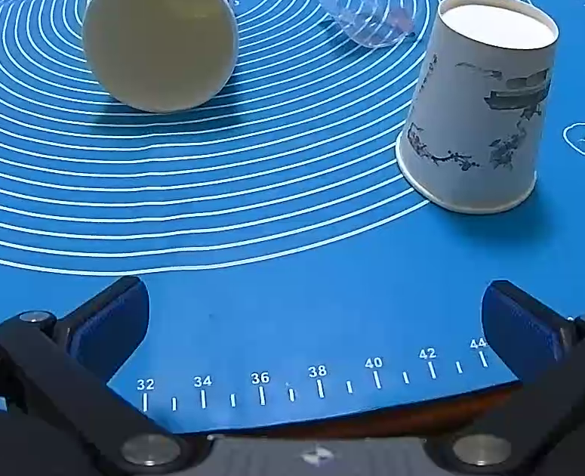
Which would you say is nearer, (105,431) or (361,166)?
(105,431)

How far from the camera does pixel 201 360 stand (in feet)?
0.641

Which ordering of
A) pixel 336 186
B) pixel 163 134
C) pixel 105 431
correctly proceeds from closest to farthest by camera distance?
1. pixel 105 431
2. pixel 336 186
3. pixel 163 134

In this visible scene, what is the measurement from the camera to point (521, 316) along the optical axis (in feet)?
0.392

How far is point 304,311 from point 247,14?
0.811 ft

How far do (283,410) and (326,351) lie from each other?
2.7 cm

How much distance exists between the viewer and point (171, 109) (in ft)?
0.951

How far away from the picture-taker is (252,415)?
181 mm

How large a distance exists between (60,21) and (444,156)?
30.3 cm

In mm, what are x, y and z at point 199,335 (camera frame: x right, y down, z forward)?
(-34, 36, 202)

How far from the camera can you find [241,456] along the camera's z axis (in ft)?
0.208

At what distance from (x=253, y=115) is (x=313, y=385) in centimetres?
15.5

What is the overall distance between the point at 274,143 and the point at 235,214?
0.051 m

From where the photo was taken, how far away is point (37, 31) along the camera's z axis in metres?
0.363

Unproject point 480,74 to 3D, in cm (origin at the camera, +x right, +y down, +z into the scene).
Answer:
(7.2, -6.1, 19.9)

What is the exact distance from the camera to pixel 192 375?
7.52 inches

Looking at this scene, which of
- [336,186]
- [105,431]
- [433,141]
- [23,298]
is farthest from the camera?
[336,186]

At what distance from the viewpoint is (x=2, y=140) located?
10.91 inches

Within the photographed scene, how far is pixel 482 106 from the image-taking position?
0.207 m

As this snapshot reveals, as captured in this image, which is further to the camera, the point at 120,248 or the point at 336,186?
the point at 336,186

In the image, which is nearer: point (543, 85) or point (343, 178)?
point (543, 85)

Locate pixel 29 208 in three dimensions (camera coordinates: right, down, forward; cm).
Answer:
(-12.3, -1.0, 24.4)
